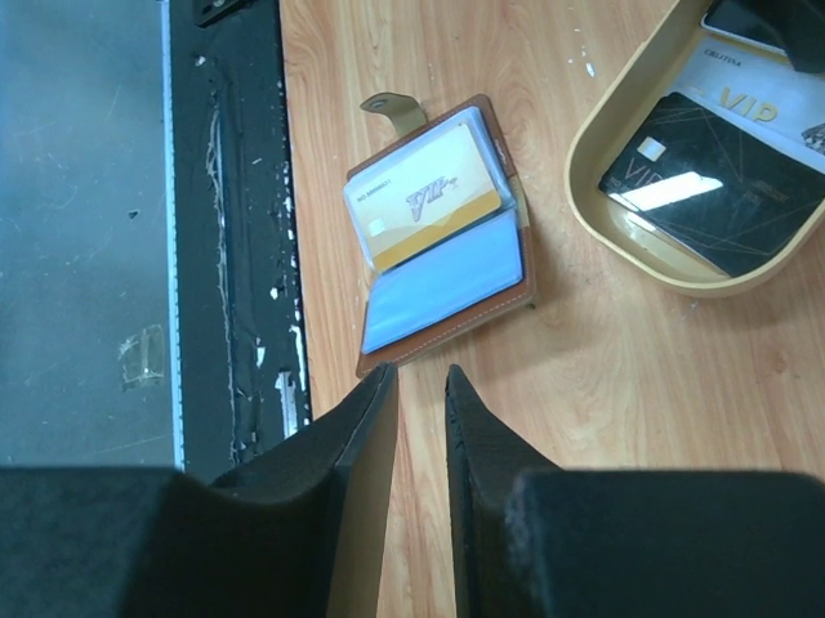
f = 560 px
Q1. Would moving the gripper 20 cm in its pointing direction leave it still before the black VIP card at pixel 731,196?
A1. No.

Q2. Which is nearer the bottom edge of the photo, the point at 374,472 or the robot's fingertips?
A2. The point at 374,472.

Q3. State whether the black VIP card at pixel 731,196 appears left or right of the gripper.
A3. Right.

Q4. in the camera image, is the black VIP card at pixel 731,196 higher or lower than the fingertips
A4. Higher.

